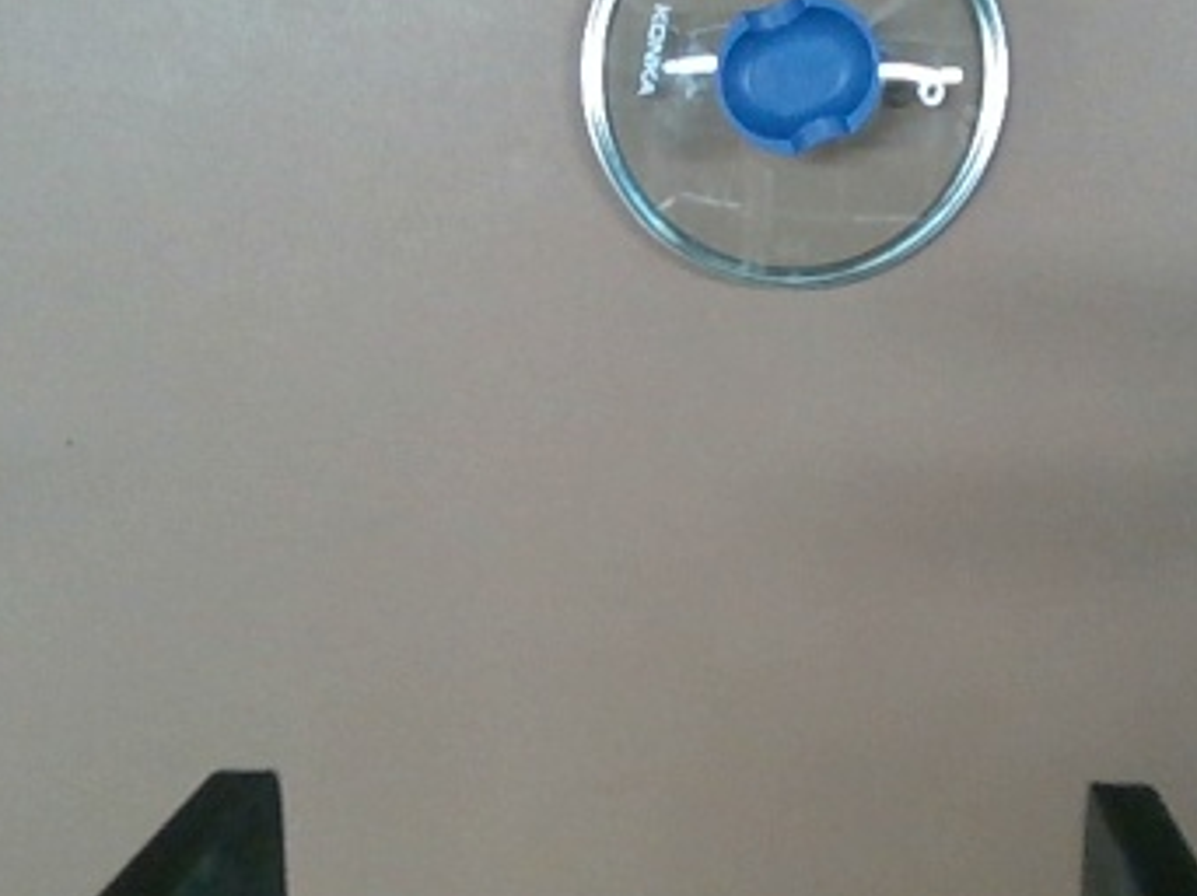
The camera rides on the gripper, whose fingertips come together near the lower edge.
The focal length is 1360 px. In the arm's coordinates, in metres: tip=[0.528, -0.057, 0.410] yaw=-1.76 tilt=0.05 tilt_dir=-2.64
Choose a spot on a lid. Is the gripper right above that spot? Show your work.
Lid: at (796, 50)
Where the gripper would land: (716, 371)
Gap right in the picture ~ 0.033 m
Gap up in the picture ~ 0.129 m
Picture right, in the arm's axes = (cos(yaw), sin(yaw)) = (cos(-1.76), sin(-1.76)) = (-0.188, -0.982)
Picture up, in the arm's axes = (-sin(yaw), cos(yaw)) = (0.982, -0.188)
Move = gap right * picture right + gap up * picture up = 0.033 * (-0.188, -0.982) + 0.129 * (0.982, -0.188) = (0.120, -0.057) m
Target = tip + move = (0.528, -0.057) + (0.120, -0.057) = (0.648, -0.114) m
Distance to move = sqrt(0.120**2 + (-0.057)**2) = 0.133 m
Lined up (within 0.02 m)? 0.133 >= 0.02, so no
